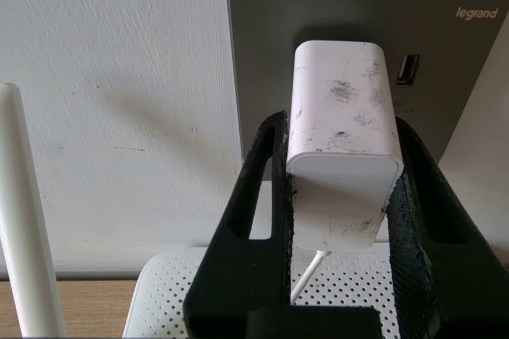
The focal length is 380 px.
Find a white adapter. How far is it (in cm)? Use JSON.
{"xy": [345, 103], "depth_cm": 10.6}
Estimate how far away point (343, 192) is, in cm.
10.6
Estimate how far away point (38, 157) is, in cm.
17.1
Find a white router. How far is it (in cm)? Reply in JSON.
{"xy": [171, 291], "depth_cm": 20.1}
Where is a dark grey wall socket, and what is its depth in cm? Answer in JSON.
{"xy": [454, 61], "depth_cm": 13.1}
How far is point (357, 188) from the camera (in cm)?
10.5
